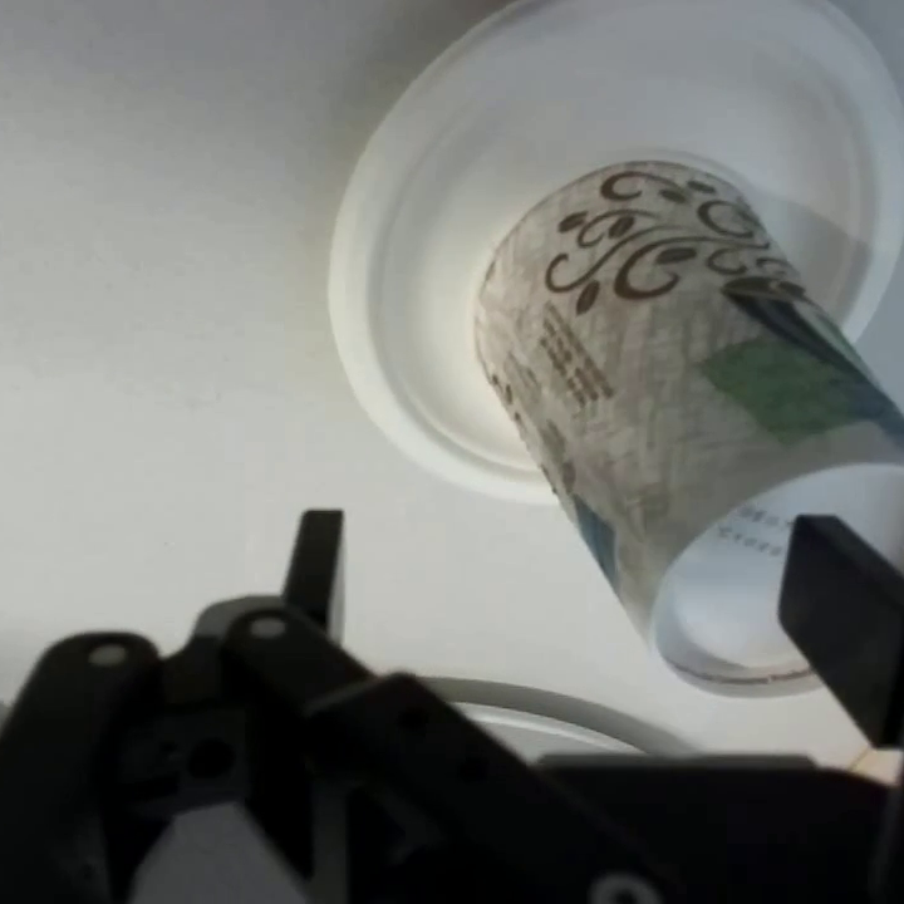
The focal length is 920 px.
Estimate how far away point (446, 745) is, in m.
0.09
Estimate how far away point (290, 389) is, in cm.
26.0
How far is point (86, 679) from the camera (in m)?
0.10
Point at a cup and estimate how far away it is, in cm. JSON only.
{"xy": [712, 425], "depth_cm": 16.1}
